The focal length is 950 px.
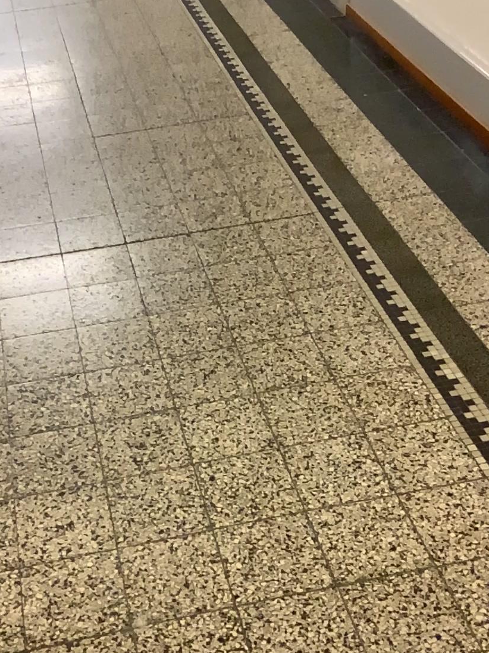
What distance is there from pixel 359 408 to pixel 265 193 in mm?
1110

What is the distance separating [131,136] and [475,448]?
1955 millimetres

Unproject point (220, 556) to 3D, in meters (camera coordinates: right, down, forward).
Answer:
(-0.05, 0.47, 1.92)

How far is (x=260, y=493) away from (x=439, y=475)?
1.28 feet

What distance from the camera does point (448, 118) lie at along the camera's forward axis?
3.56m

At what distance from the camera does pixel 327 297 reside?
2666 mm

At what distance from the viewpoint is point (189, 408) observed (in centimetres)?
229

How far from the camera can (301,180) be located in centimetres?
324

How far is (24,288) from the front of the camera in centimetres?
273

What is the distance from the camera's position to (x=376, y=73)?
398cm

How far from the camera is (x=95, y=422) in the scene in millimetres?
2261

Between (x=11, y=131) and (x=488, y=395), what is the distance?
2177mm

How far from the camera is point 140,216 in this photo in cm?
306

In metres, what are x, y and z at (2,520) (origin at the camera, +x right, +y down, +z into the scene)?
(-0.52, 0.42, 2.01)

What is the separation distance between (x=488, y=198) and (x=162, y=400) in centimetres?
135

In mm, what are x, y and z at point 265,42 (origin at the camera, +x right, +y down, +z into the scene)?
(91, -1272, 4308)

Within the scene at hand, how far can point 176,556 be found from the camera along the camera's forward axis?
1.92 m
